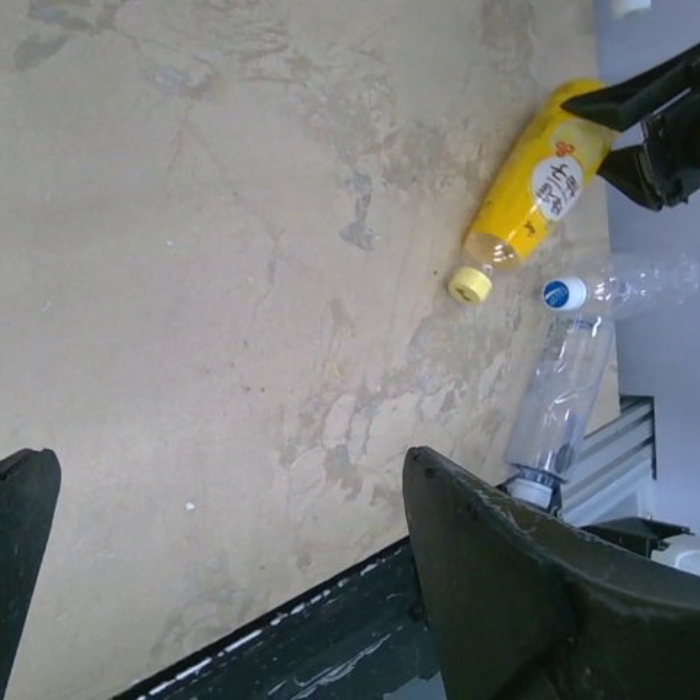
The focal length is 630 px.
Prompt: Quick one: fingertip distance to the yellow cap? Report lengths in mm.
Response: About 419 mm.

